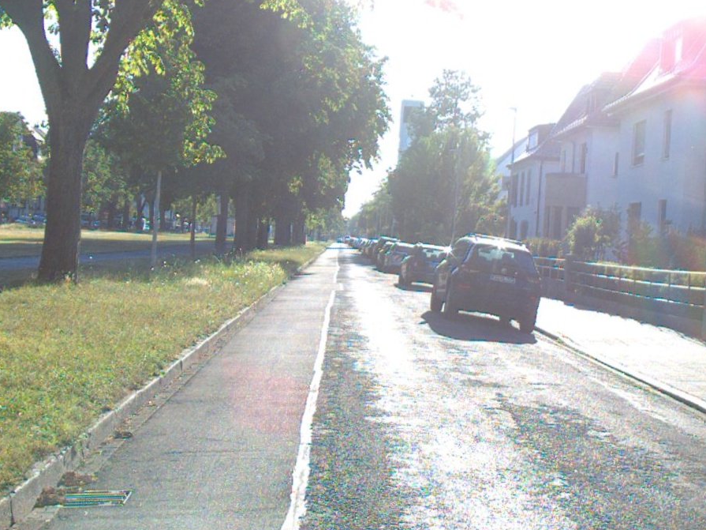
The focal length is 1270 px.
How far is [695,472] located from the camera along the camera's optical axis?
9.60 metres

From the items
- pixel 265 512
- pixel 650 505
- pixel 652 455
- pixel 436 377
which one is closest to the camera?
pixel 265 512

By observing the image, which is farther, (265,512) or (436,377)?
(436,377)

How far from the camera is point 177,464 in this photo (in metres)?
9.27

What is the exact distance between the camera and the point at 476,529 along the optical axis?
23.8 feet

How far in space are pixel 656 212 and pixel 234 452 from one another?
3980 cm

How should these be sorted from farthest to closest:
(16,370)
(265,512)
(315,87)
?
(315,87), (16,370), (265,512)

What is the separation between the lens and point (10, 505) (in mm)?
7155

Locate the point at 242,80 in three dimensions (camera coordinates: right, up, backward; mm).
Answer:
(-4333, 6911, -49884)

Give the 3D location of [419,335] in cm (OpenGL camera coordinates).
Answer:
(113, -114, -2181)

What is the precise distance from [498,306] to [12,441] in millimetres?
17134

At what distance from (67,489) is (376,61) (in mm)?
65362

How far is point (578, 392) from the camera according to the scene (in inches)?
559

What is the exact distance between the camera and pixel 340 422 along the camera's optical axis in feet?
36.5

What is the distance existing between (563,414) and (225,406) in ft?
10.6

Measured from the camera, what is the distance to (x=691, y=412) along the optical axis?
14.5 m

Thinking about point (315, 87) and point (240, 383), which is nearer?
point (240, 383)

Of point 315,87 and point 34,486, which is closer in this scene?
point 34,486

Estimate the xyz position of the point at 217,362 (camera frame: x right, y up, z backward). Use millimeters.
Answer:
(-1760, -1198, -16605)

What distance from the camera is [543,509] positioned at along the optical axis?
7852 millimetres

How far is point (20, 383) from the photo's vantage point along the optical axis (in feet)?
35.4

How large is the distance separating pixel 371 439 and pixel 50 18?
53.9 ft

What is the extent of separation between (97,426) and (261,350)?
8.84 meters
